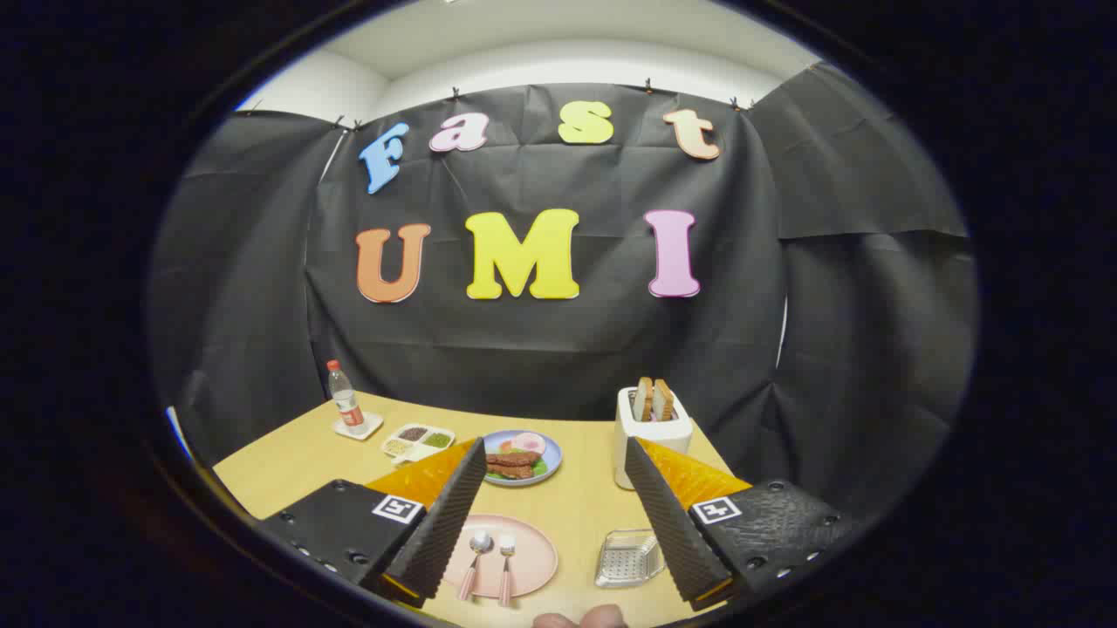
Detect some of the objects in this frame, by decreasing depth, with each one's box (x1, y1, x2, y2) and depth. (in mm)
colorful letter: [356, 224, 431, 303], 800 mm
colorful letter: [465, 208, 579, 299], 786 mm
colorful letter: [644, 210, 700, 297], 776 mm
colorful letter: [359, 122, 408, 195], 745 mm
colorful letter: [429, 113, 489, 152], 739 mm
colorful letter: [558, 101, 613, 144], 735 mm
colorful letter: [663, 109, 720, 160], 721 mm
blue plate: [483, 430, 562, 487], 538 mm
sausage: [486, 452, 541, 467], 495 mm
white divided tray: [380, 423, 456, 461], 487 mm
plastic bottle: [326, 359, 366, 434], 483 mm
bread slice: [632, 377, 653, 422], 481 mm
bread slice: [652, 379, 674, 421], 463 mm

